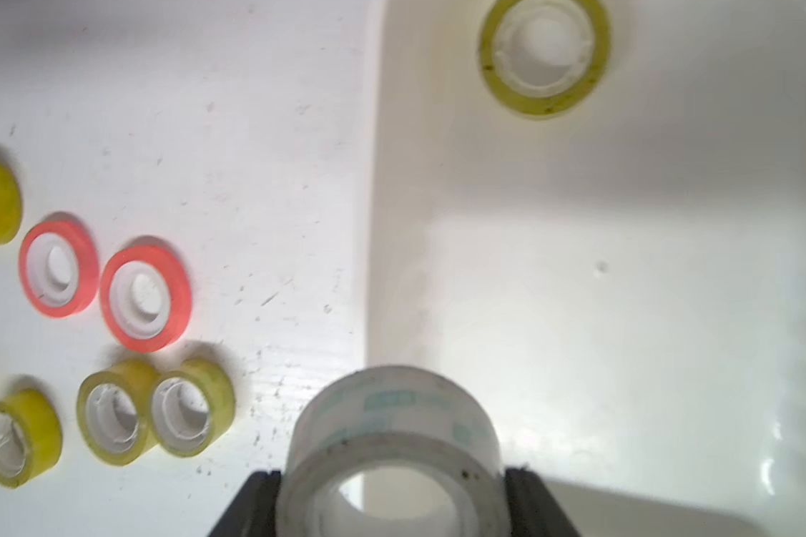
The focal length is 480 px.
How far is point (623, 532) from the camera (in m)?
0.190
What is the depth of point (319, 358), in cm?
23.8
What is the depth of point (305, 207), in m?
0.234
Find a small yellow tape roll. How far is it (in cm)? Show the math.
Position in the image: (16, 425)
Edges: (0, 400), (37, 476)
Size in the image = √((37 − 0)² + (476 − 400)²) = 85 px
True size ≈ 4.6 cm
Distance = focal length × true size ÷ size in the image = 480 × 4.6 ÷ 85 = 26.0 cm
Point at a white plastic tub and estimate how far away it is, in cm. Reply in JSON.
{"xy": [712, 276], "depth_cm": 18.5}
